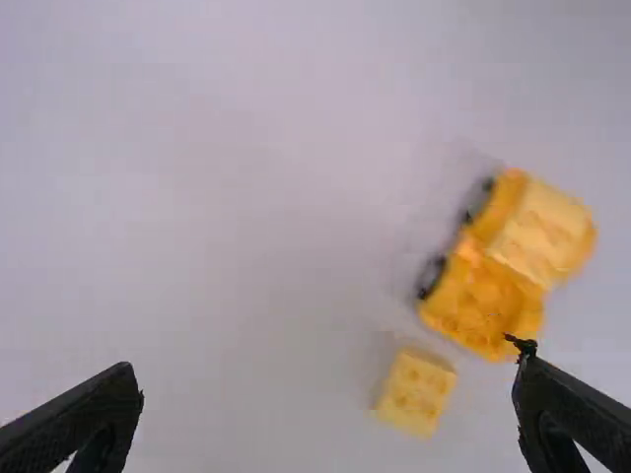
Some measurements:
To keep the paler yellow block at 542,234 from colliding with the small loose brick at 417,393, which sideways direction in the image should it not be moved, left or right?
left
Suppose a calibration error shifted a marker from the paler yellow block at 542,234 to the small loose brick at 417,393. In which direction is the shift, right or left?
left
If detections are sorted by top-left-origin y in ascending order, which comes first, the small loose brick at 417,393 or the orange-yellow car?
the orange-yellow car
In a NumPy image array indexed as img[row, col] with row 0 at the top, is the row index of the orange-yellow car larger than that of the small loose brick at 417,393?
no
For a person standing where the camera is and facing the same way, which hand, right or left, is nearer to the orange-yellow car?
right
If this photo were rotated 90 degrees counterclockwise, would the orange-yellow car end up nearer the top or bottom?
top
